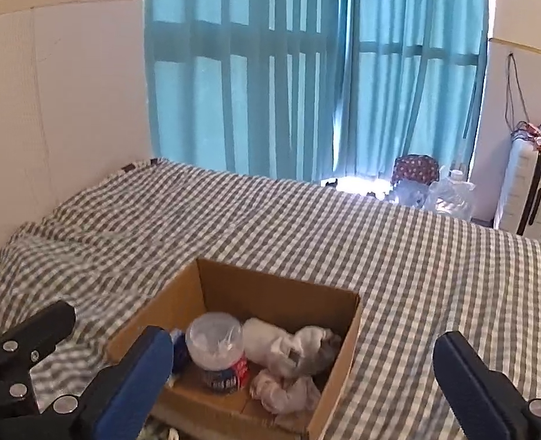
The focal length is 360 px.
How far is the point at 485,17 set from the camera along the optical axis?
1.591m

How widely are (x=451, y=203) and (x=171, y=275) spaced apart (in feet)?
4.542

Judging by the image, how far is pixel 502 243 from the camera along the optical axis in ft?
1.759

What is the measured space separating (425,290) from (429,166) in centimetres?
184.1

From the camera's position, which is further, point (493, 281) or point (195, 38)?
point (195, 38)

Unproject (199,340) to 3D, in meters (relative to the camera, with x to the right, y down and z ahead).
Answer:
(-0.074, 0.122, 0.349)

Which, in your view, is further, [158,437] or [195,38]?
[195,38]

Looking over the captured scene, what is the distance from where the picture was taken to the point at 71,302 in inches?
19.33

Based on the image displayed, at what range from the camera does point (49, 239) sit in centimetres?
61.5

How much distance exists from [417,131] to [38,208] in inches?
85.14

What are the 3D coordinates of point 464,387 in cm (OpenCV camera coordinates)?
(5.6, 4.9, 8.5)

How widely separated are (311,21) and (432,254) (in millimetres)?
1549

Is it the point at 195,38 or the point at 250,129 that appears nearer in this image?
the point at 195,38

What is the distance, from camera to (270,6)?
1320mm

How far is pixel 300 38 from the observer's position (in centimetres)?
160.3

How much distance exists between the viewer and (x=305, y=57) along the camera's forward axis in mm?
1699

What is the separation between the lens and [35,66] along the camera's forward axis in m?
0.586

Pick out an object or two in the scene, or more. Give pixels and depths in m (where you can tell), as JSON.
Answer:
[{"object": "round clear-lidded tub", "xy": [216, 354]}, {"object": "open cardboard box", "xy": [331, 383], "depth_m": 0.280}]
